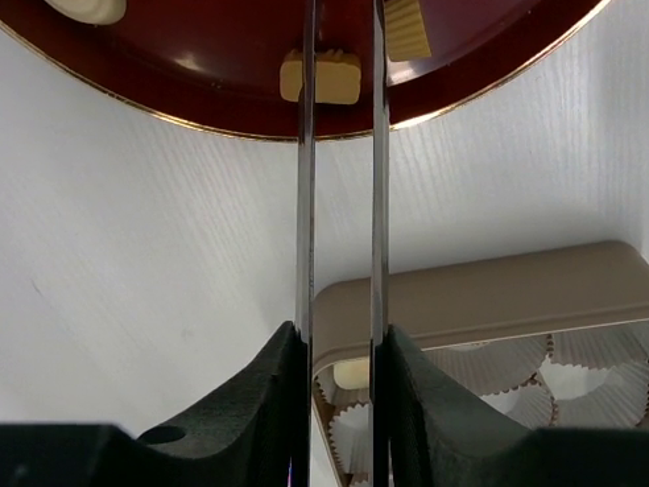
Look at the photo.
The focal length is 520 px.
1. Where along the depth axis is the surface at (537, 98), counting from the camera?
228 mm
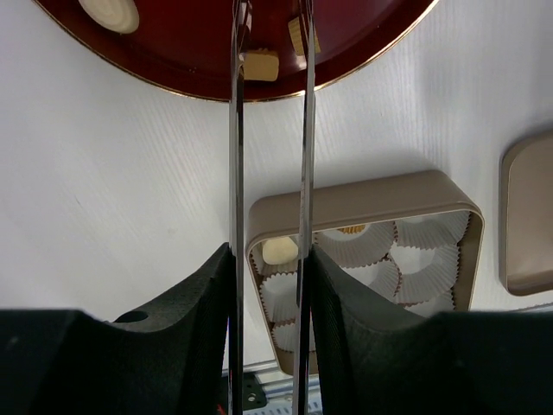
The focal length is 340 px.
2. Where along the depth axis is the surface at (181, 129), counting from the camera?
269 mm
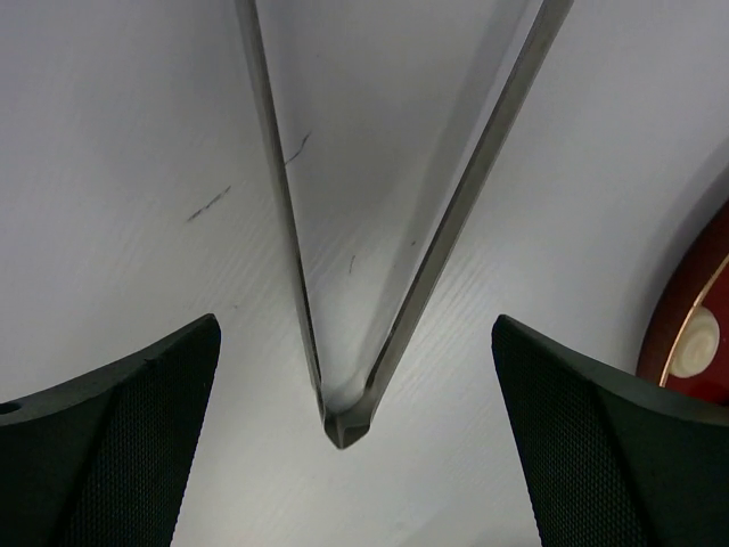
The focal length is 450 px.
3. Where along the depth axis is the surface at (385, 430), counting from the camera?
232 mm
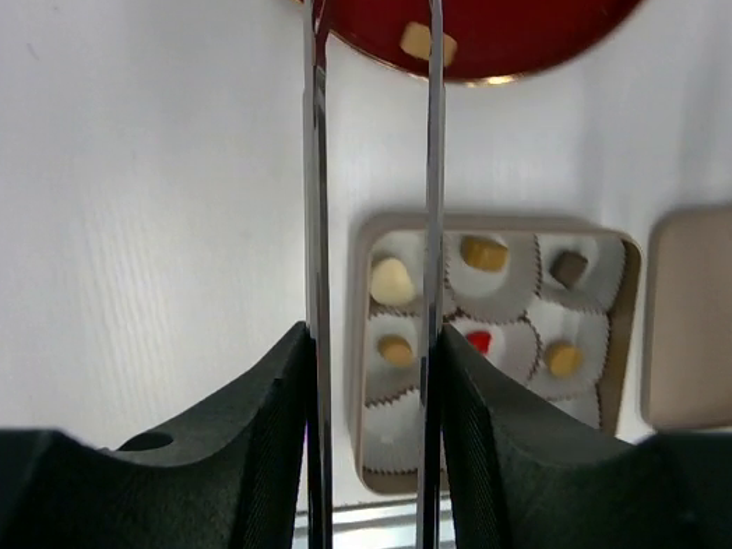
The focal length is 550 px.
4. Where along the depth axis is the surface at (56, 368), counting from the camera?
378 mm
